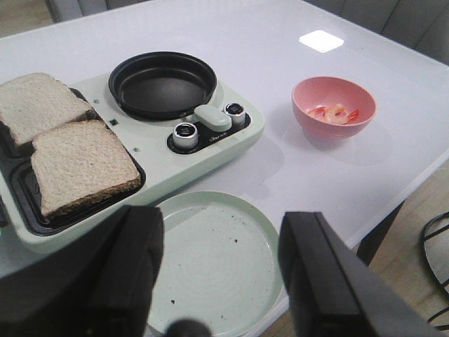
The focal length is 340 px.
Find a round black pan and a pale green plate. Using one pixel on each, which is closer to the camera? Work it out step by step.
Round black pan: at (163, 84), depth ≈ 57.3 cm
Pale green plate: at (218, 260), depth ≈ 40.9 cm
Comparison: 40.9 < 57.3
Closer to the camera: pale green plate
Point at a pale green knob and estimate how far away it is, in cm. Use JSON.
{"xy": [212, 116], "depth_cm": 45.3}
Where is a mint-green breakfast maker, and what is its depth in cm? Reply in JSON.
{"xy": [231, 137], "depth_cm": 48.3}
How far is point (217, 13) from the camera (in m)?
0.899
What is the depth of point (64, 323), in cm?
6.8
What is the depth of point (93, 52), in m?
0.732
